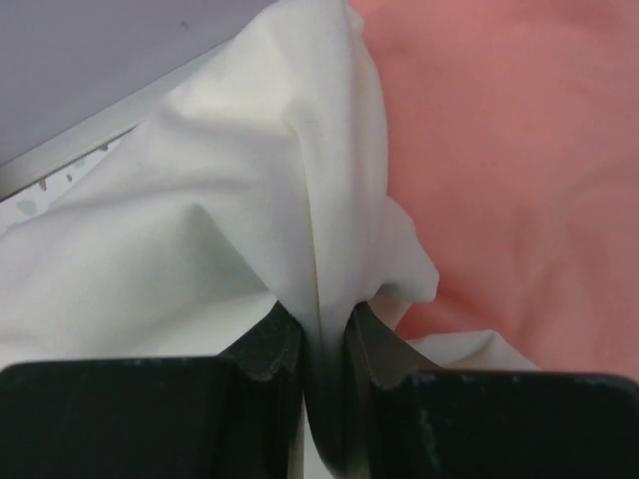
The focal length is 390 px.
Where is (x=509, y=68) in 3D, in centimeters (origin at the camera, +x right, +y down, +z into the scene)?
(7.8, -7.6, 16.5)

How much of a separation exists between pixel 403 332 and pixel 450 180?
71 mm

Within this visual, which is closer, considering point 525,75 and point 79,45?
point 525,75

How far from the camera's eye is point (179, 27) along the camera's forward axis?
8.58 inches

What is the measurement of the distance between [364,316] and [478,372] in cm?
7.4

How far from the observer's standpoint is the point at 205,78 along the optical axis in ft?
0.557

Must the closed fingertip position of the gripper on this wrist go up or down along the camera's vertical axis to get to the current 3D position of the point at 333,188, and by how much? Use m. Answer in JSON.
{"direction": "up", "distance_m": 0.036}

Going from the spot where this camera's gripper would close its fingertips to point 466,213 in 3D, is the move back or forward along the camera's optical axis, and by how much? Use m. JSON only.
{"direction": "forward", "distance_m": 0.022}

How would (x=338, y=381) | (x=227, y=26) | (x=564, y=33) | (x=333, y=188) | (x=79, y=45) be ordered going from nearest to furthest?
(x=338, y=381), (x=333, y=188), (x=564, y=33), (x=79, y=45), (x=227, y=26)

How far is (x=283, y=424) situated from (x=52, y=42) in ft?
0.748

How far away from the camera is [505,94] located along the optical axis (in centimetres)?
16.7

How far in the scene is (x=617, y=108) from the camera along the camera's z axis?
160mm

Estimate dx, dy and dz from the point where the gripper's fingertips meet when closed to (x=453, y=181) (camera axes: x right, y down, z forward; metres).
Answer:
(0.057, -0.046, 0.024)

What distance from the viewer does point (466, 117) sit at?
17.2 centimetres

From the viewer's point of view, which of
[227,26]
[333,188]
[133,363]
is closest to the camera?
[133,363]

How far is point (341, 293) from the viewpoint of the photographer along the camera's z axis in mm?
110

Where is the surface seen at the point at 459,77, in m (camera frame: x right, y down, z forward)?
(0.058, -0.074, 0.170)

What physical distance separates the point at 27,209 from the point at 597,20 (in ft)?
1.055

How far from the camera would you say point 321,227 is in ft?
0.384

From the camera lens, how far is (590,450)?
2.9cm

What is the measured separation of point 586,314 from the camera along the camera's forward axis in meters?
0.160

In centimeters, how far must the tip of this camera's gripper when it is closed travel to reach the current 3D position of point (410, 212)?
5.8

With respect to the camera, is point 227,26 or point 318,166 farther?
point 227,26

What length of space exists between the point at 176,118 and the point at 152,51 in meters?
0.084

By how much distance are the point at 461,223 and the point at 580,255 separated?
0.050m

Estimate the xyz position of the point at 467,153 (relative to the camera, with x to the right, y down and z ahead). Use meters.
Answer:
(0.062, -0.041, 0.172)

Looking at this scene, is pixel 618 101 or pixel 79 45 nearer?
pixel 618 101
